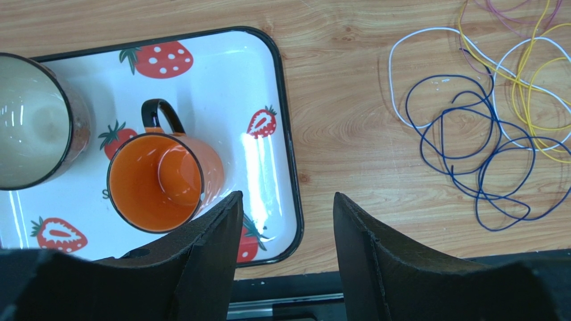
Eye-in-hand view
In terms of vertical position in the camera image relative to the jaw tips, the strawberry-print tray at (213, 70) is further up.
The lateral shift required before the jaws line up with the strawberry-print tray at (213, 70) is 3.5 in left.
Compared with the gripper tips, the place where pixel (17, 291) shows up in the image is lower.
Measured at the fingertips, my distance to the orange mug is 9.1 in.
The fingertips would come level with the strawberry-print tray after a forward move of 8.2 in.
